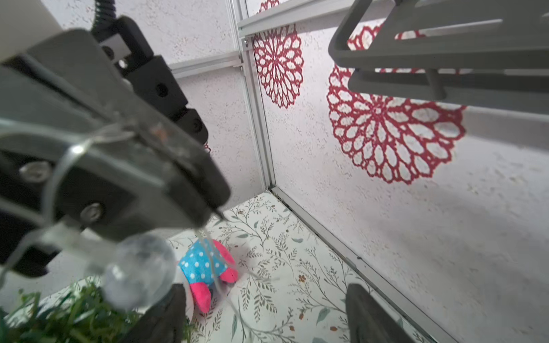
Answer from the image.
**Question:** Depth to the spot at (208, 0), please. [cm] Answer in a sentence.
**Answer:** The distance between the camera and the spot at (208, 0) comes out to 51.6 cm.

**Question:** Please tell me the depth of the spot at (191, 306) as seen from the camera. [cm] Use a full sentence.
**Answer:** Seen from the camera, the spot at (191, 306) lies at a depth of 40.0 cm.

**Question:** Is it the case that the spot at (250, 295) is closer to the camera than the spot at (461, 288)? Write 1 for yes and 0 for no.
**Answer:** 0

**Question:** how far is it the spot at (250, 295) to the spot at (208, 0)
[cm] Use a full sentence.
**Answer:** Taking depth into account, the spot at (250, 295) and the spot at (208, 0) are 60.4 cm apart.

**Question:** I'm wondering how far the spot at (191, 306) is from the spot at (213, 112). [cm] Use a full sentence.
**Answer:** The straight-line distance between the spot at (213, 112) and the spot at (191, 306) is 42.9 cm.

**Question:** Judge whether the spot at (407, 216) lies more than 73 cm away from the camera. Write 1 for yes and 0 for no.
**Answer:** 0

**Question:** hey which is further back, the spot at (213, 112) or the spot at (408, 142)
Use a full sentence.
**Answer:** Of the spot at (213, 112) and the spot at (408, 142), the more distant from the viewpoint is the spot at (213, 112).

